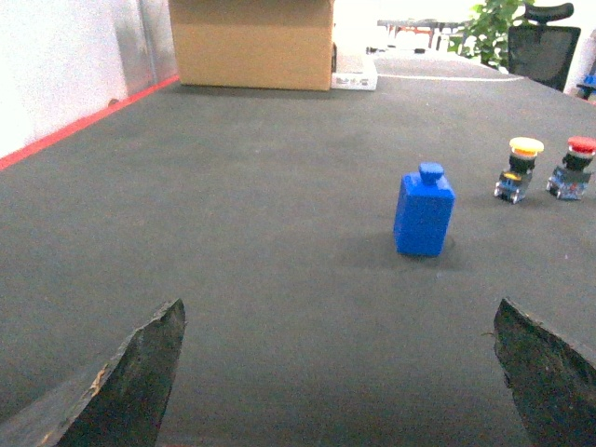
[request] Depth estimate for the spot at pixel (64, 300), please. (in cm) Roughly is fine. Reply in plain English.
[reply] The camera is 33 cm from the spot at pixel (64, 300).
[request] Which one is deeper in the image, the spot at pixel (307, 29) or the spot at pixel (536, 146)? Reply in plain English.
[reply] The spot at pixel (307, 29) is more distant.
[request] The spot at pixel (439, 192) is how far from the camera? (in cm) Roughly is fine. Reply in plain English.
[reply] It's roughly 36 cm from the lens.
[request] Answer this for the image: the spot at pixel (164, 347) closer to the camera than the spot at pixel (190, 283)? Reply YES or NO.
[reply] YES
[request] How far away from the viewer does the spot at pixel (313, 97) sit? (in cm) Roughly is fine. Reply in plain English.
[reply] Somewhere near 104 cm.
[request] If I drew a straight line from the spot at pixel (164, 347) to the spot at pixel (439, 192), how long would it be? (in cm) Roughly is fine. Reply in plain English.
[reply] Around 32 cm, point to point.
